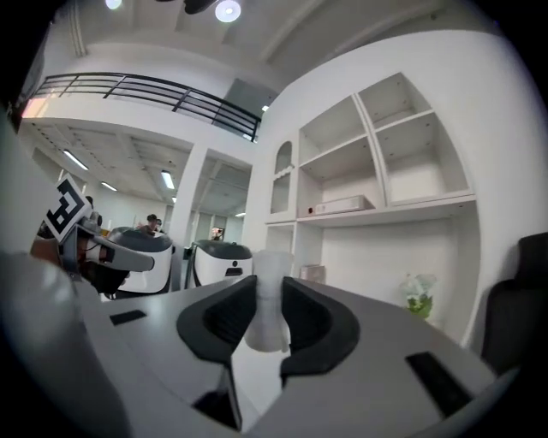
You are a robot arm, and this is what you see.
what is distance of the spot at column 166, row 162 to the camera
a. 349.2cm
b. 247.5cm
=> b
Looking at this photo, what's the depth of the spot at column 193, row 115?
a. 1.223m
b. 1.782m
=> b
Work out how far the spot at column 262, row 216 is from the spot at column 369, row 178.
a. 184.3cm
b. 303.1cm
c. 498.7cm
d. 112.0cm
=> d
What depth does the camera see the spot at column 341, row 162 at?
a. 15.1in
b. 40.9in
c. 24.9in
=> c
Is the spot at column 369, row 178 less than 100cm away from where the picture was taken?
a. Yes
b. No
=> a
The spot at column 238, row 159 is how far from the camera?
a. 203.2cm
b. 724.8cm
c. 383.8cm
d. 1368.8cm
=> a
